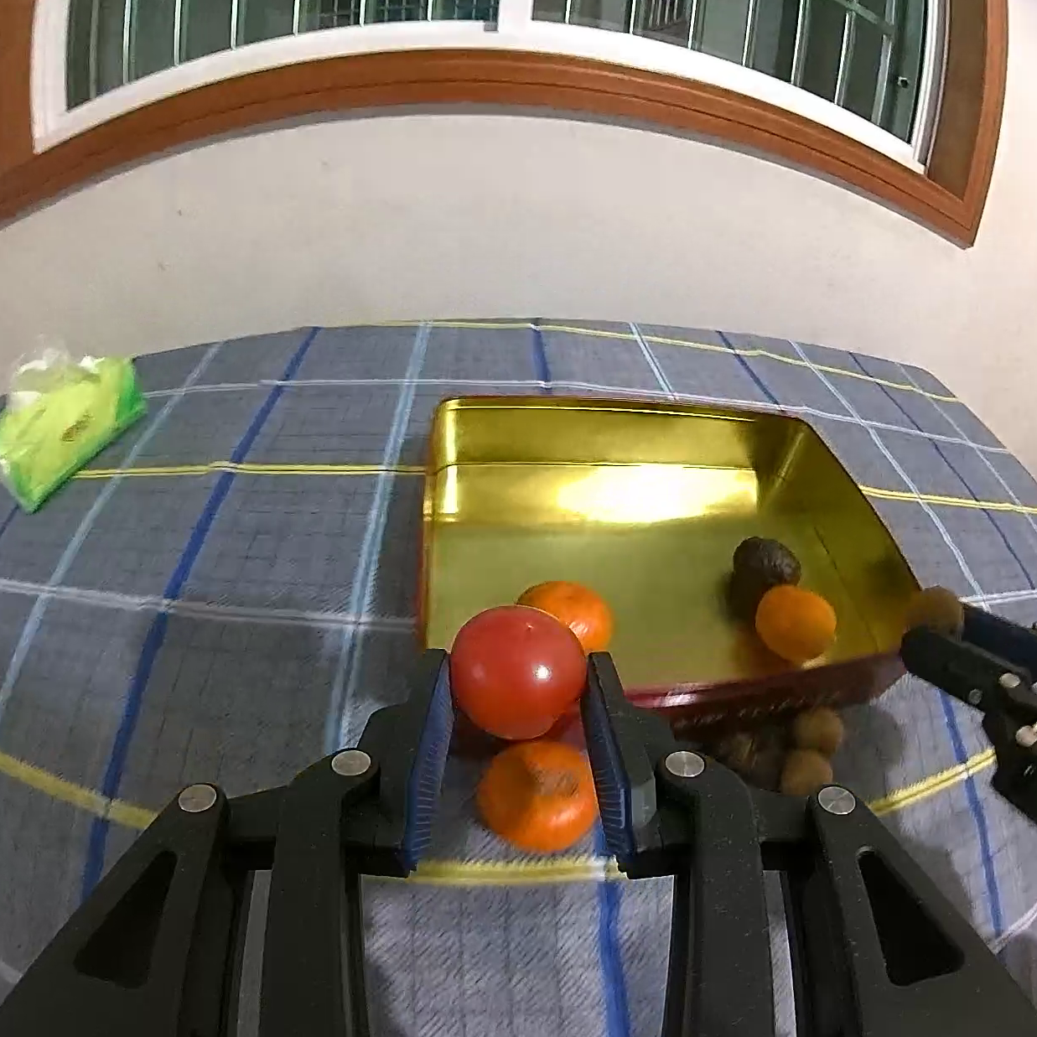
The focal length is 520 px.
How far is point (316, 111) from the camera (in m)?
0.381
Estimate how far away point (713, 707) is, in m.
0.173
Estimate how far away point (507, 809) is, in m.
0.150
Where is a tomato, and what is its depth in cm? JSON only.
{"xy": [517, 671], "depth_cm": 10.2}
